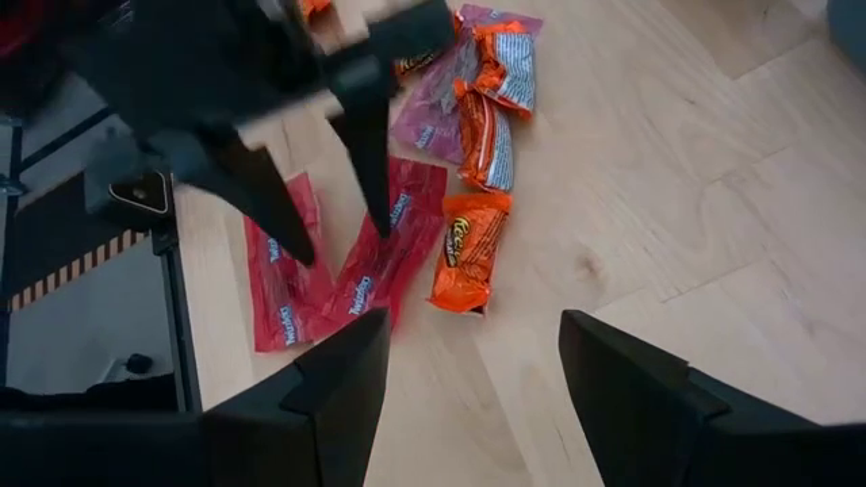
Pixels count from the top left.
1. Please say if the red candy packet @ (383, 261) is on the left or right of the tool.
Left
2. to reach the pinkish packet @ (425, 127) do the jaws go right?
No
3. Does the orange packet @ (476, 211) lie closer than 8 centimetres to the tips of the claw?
No
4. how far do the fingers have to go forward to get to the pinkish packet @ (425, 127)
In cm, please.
~20.1 centimetres
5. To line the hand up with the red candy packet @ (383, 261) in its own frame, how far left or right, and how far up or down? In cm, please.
Left: 4.2 centimetres, down: 4.6 centimetres
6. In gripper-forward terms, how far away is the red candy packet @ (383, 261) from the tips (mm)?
~150 millimetres
